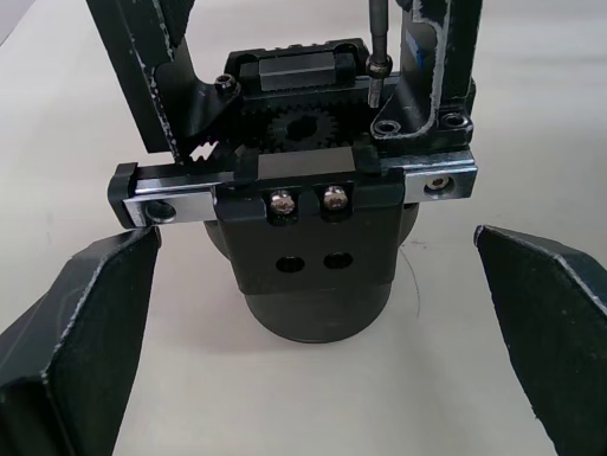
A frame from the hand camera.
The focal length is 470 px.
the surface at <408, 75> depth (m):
0.099
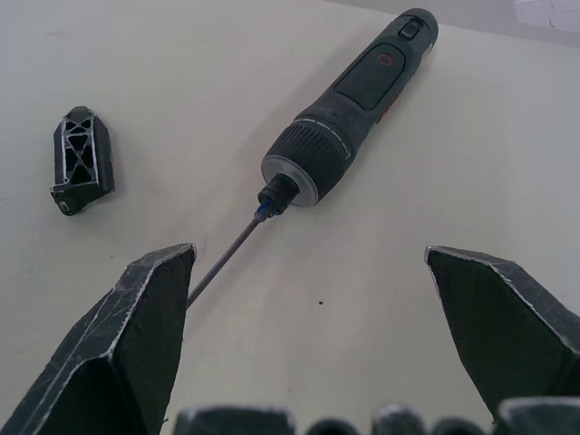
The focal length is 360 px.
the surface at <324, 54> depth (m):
0.248
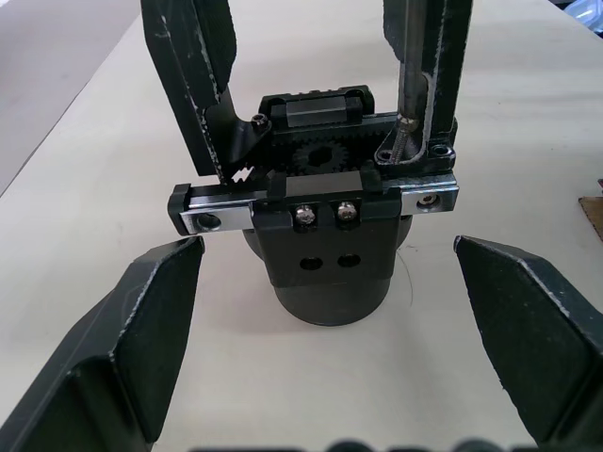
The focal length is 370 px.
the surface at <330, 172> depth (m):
0.104
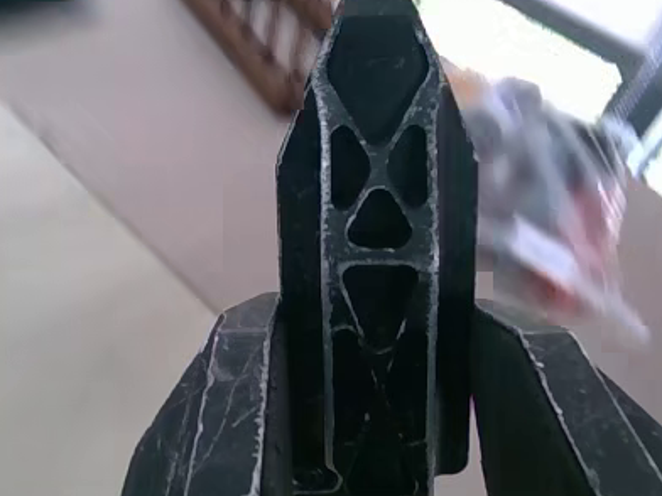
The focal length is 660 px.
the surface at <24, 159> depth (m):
0.386
